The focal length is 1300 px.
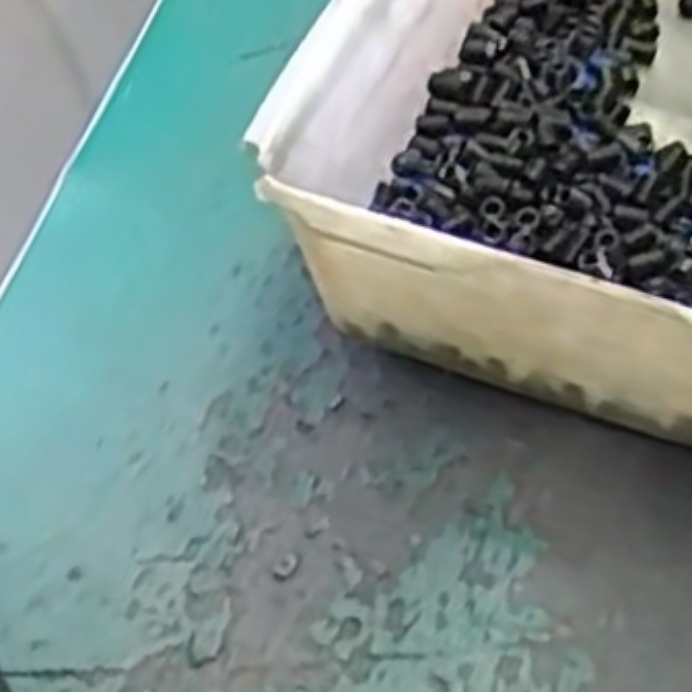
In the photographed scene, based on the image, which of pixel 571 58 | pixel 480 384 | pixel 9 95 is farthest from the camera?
pixel 9 95

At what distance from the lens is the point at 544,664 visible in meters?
0.240

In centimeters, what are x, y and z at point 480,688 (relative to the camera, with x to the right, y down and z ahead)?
(2.5, 6.3, 23.8)

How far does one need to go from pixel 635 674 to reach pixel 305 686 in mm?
61

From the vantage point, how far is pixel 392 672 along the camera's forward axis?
0.796ft

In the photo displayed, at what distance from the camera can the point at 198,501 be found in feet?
0.885

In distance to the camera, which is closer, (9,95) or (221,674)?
(221,674)

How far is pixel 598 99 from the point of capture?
1.040 ft

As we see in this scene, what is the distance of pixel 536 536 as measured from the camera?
0.844ft

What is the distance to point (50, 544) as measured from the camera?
267 mm

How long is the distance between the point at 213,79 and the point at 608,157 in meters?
0.114

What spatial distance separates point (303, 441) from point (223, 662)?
0.052 meters

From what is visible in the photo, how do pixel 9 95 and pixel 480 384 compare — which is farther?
pixel 9 95

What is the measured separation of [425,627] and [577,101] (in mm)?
138

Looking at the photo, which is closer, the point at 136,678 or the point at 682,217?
the point at 136,678

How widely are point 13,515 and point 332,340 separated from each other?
0.252 ft

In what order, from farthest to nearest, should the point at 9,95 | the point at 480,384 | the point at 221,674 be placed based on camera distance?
the point at 9,95 → the point at 480,384 → the point at 221,674

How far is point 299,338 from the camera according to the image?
29.4 centimetres

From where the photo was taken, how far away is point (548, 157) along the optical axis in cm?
30.0

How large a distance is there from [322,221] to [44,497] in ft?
0.283

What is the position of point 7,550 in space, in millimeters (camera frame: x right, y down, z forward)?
(-68, 41, 267)

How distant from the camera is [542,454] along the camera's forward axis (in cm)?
27.0

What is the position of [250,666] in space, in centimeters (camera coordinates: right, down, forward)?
(-1.8, 6.0, 24.7)
